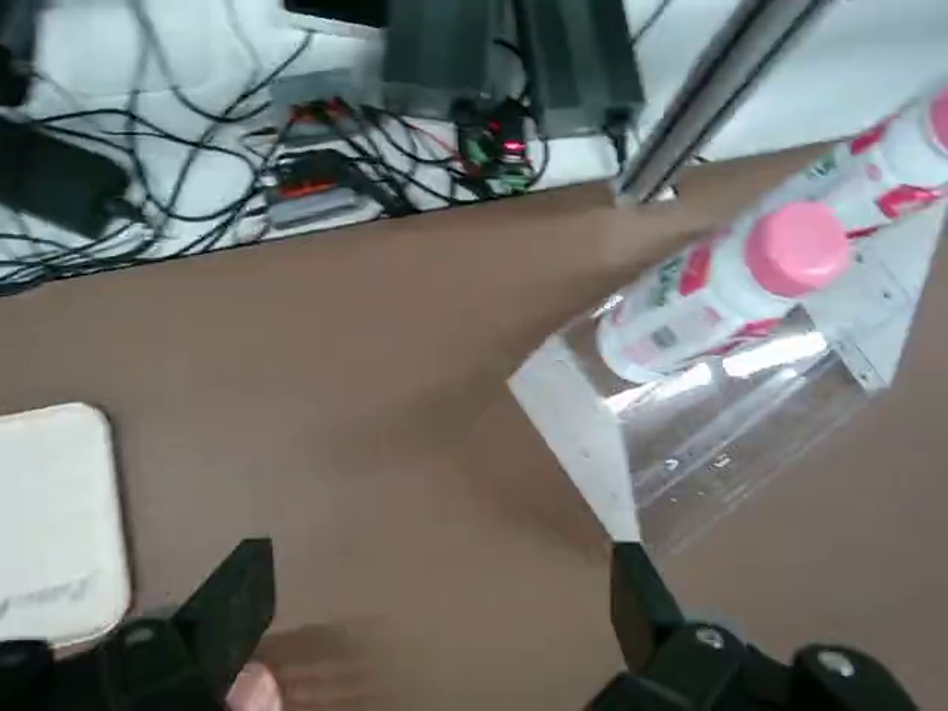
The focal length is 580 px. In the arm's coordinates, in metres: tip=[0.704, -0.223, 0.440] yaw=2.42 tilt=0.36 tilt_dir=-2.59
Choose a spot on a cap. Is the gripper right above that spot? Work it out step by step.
Cap: at (797, 245)
Going straight down, the gripper lands at: (427, 507)
Gap right in the picture: about 0.151 m
Gap up in the picture: about 0.118 m
Picture right, in the arm's axes = (cos(yaw), sin(yaw)) = (cos(2.42), sin(2.42)) = (-0.751, 0.661)
Picture up, in the arm's axes = (-sin(yaw), cos(yaw)) = (-0.661, -0.751)
Move = gap right * picture right + gap up * picture up = 0.151 * (-0.751, 0.661) + 0.118 * (-0.661, -0.751) = (-0.191, 0.011) m
Goal = tip + move = (0.704, -0.223) + (-0.191, 0.011) = (0.513, -0.212) m
Length of the move = sqrt((-0.191)^2 + 0.011^2) = 0.191 m
Lined up (within 0.02 m)? 0.191 >= 0.02, so no
